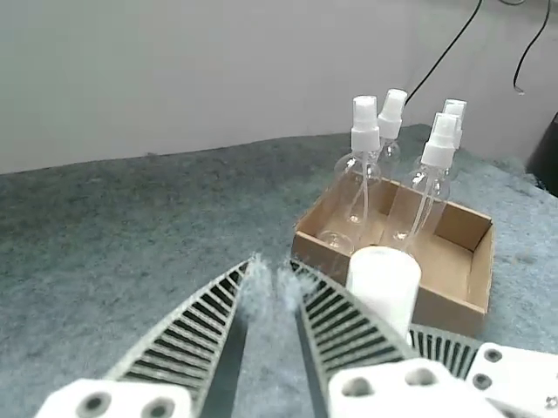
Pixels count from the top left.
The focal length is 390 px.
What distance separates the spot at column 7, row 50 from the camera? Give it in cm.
33.8

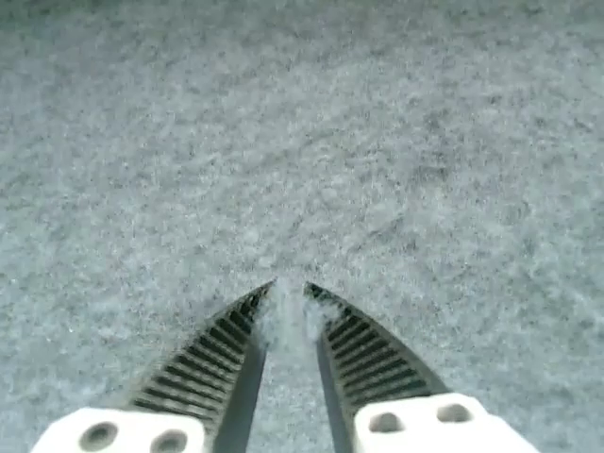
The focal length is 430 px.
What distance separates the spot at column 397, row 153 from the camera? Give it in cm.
20.8

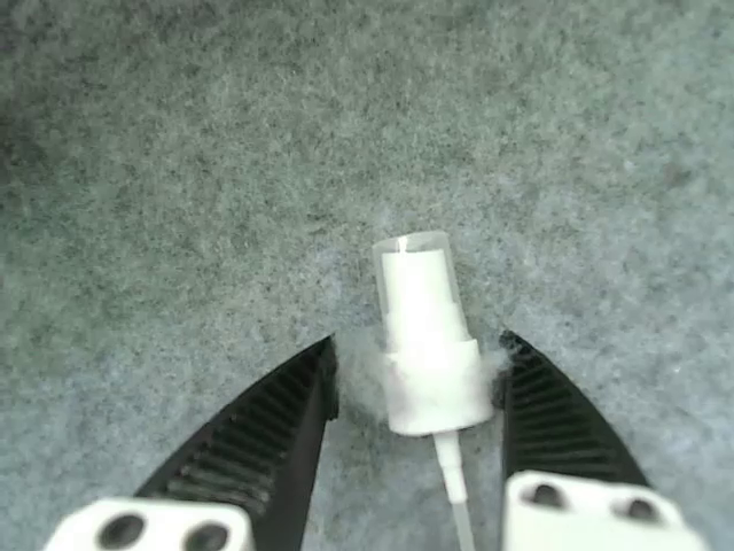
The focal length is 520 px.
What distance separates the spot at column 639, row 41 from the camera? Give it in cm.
11.3

